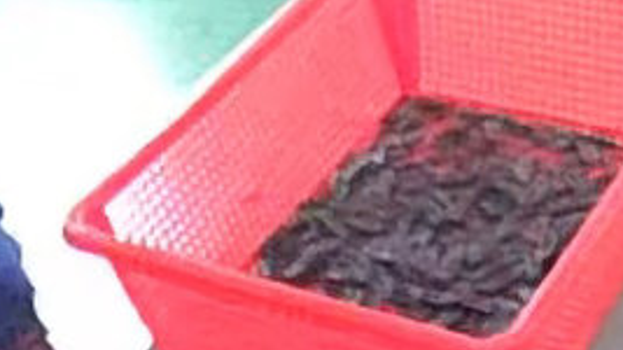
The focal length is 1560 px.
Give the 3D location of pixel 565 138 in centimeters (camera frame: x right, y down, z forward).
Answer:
(18.1, -2.6, 109.9)

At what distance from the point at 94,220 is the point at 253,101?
167 millimetres

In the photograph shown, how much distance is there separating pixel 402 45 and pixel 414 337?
354 millimetres

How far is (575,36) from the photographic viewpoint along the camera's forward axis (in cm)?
107.9

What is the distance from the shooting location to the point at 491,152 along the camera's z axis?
110.2 centimetres

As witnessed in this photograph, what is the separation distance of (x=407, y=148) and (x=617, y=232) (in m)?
0.27

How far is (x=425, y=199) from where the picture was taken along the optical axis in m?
1.08

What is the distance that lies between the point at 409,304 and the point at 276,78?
0.19m

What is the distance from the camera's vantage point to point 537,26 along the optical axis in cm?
109.5

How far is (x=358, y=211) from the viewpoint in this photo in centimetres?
107.7

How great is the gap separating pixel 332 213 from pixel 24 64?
4.604ft

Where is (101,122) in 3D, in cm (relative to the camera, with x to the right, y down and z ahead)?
(-29.7, -7.5, 226.1)

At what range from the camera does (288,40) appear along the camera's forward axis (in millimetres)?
1071

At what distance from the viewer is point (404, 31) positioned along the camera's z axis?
114.2cm

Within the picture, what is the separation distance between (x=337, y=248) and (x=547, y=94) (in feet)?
0.65

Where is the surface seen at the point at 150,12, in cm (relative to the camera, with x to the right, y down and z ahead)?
(-26.4, -26.8, 260.5)

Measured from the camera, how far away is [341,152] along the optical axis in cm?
112.3

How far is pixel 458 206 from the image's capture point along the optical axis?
1.06m
